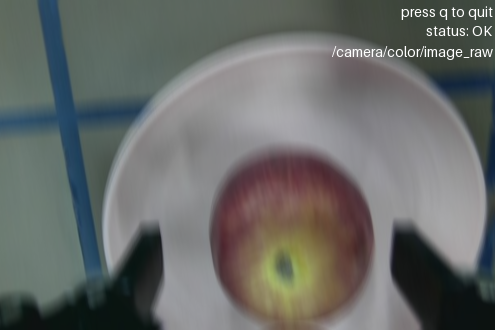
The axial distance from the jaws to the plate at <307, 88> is 50 millimeters.
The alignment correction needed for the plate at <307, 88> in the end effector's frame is 18 millimeters to the right and 58 millimeters up.
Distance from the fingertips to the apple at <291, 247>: 12 millimeters.
